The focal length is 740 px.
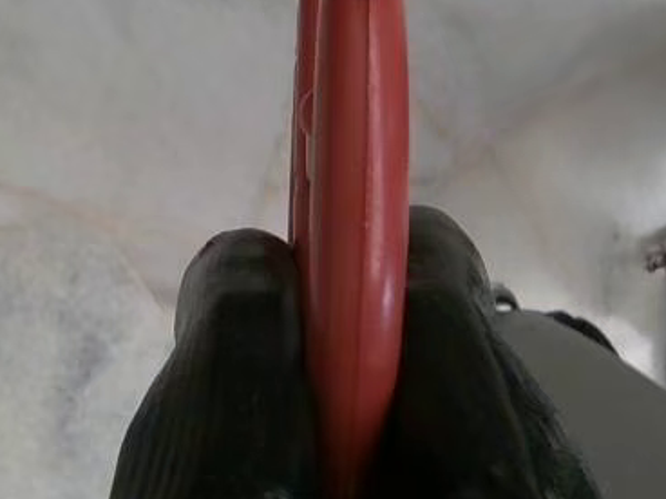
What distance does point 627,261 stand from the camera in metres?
0.651

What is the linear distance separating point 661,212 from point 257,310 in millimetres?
647

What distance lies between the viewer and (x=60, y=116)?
63.1cm

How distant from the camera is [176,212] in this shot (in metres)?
0.642

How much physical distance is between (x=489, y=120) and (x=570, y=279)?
0.154 meters

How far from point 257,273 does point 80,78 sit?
61.5 cm

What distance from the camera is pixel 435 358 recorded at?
2.43 inches

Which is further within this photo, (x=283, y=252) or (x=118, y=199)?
(x=118, y=199)

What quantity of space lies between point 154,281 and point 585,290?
0.376m

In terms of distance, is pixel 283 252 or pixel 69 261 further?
pixel 69 261

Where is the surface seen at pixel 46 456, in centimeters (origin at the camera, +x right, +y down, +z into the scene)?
(-26.7, 19.3, 67.2)

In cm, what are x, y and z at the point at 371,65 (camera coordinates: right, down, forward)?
(0.3, -1.6, 6.2)

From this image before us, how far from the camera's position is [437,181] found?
25.15 inches

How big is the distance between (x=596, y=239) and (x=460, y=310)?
2.033ft

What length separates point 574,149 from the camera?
638 millimetres

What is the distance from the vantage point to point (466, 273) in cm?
7.4

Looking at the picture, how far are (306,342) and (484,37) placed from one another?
1.981 feet

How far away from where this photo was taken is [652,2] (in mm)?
625

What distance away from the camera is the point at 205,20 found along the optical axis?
0.620 metres

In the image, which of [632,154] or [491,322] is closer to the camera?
[491,322]

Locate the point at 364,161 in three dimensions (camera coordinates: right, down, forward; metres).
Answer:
(0.003, -0.007, 0.061)
